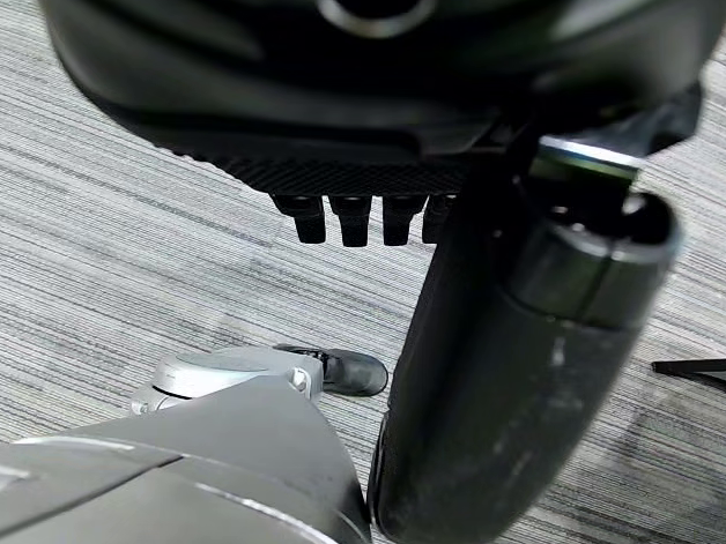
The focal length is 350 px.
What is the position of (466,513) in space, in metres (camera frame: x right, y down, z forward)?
(0.020, 0.047, 0.066)

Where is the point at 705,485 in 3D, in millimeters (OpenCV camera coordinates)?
(571, 356, 532)

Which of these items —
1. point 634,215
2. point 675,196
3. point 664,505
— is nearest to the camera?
point 634,215

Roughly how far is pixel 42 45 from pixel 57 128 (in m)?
0.18

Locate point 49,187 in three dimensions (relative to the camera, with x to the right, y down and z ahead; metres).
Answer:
(-0.515, -0.138, 0.599)

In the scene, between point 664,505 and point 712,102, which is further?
point 712,102

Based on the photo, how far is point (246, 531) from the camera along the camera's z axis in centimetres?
7.0

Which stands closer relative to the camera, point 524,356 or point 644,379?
point 524,356

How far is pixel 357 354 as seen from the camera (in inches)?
21.82

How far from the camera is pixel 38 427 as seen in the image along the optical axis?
49.9 centimetres

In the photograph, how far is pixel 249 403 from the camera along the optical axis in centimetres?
16.4

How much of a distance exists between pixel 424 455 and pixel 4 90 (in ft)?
3.02

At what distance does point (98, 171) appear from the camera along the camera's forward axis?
0.61 m

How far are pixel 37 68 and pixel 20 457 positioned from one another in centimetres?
84.9

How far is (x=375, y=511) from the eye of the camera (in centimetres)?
9.0

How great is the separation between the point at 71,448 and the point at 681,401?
81.0 centimetres

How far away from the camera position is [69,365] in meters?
0.53

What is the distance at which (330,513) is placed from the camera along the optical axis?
3.47 inches

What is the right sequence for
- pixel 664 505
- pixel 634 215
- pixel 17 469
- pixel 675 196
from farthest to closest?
pixel 675 196
pixel 664 505
pixel 17 469
pixel 634 215

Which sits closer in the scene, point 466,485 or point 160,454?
point 466,485

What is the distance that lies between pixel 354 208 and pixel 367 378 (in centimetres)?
45.0

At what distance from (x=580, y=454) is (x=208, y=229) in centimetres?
71.5

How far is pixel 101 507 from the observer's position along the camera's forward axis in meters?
0.07
